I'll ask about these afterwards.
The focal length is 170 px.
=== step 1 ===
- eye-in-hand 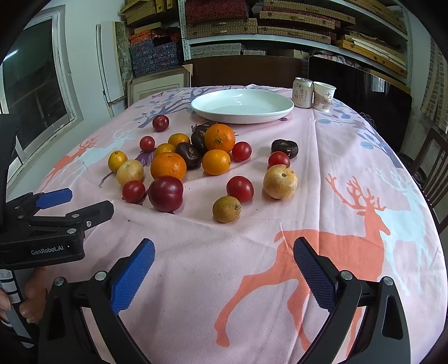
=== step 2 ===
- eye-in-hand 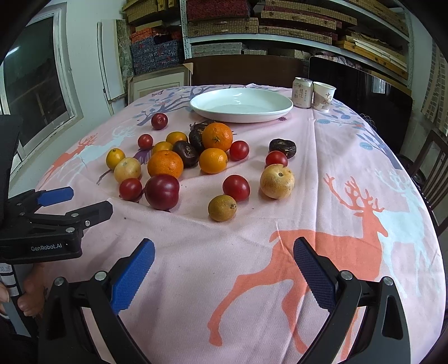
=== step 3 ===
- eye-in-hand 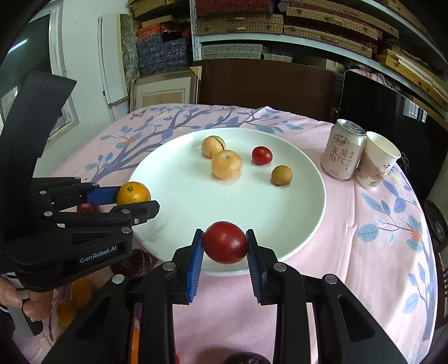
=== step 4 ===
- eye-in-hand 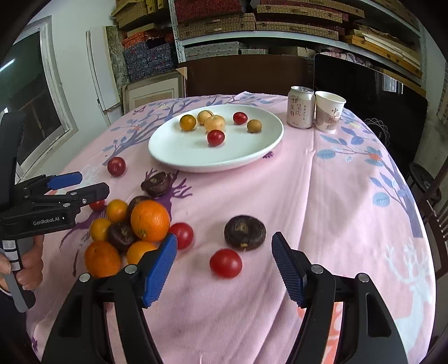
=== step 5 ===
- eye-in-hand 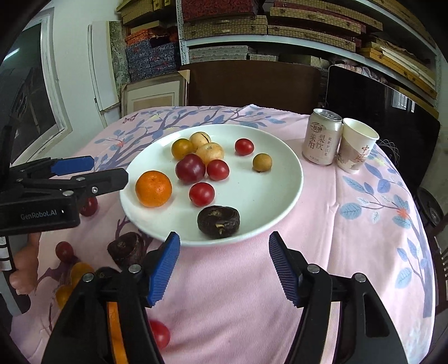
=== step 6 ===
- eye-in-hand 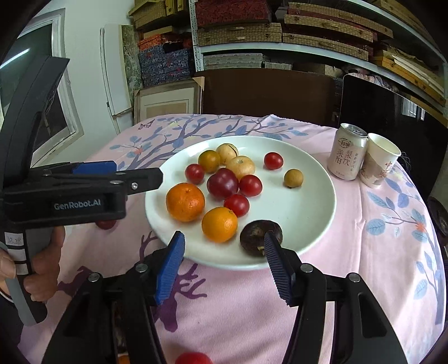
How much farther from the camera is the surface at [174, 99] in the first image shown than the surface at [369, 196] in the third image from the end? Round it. 0.36 m
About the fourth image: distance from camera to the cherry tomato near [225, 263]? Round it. about 0.14 m
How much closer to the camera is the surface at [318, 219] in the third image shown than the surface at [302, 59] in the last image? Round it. 0.63 m
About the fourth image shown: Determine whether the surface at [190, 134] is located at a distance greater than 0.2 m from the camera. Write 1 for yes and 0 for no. 1
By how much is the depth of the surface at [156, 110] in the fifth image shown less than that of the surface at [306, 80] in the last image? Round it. 0.23 m
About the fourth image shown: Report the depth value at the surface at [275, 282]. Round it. about 0.14 m
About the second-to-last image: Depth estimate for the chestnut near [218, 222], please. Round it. about 0.16 m
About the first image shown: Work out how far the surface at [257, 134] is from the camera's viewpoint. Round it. about 0.31 m
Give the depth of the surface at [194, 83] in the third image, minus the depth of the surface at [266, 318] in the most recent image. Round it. 0.81 m
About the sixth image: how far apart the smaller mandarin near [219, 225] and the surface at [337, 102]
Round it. about 1.02 m
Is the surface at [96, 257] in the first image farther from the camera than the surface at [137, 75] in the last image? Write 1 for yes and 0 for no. 0
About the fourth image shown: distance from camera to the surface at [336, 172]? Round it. about 0.23 m
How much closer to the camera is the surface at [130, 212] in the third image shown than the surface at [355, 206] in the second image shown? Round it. 0.07 m
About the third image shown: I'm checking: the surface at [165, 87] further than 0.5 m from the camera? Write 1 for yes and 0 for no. 1
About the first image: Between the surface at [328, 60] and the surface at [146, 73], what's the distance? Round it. about 1.51 m
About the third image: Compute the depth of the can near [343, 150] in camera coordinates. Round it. about 0.21 m
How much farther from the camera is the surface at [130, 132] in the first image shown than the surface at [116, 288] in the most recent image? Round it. 0.31 m
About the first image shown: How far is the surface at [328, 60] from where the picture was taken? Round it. about 0.72 m
